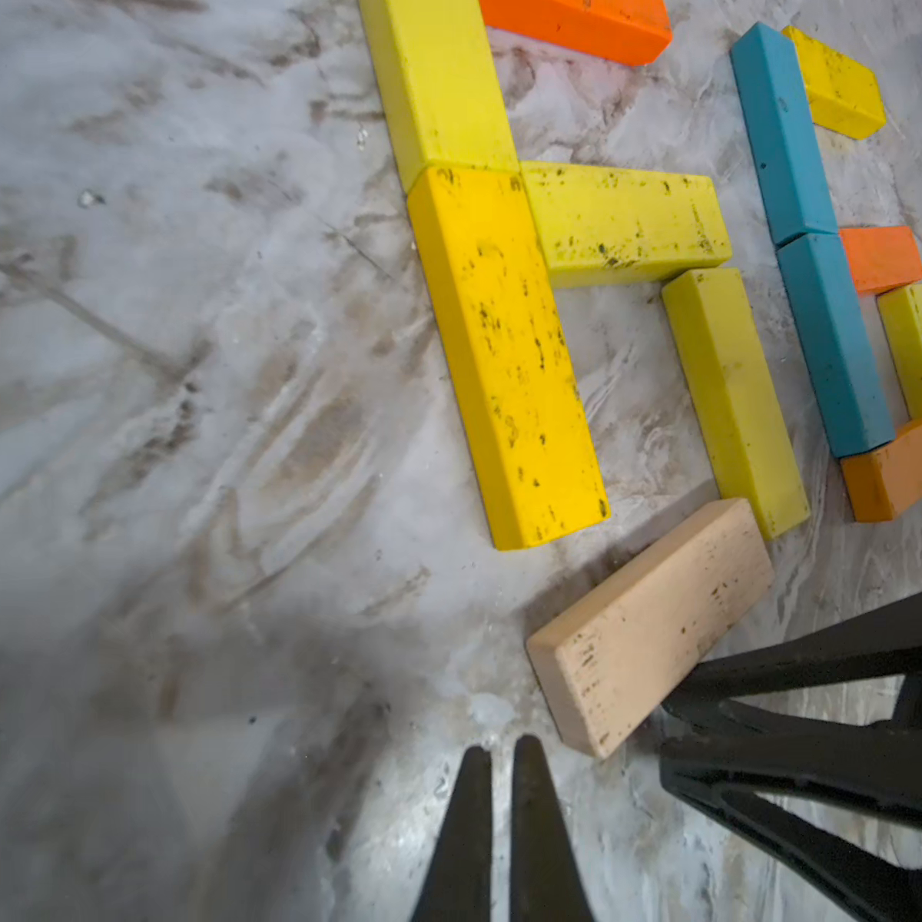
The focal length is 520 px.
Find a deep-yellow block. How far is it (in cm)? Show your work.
Location: (751, 452)
Edge pixels: (696, 270), (775, 535)
Span in the image = √((775 − 696)² + (535 − 270)²) = 277 px
Real span ≈ 8.7 cm
Distance from the camera = focal length × real span / span in the image = 520 × 8.7 / 277 = 16.3 cm
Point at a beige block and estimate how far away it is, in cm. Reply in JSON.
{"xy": [612, 655], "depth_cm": 12.9}
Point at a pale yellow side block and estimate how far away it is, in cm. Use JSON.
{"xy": [628, 225], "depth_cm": 15.6}
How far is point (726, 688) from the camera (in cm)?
13.7
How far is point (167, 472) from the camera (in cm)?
9.7
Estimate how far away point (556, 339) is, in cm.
13.4
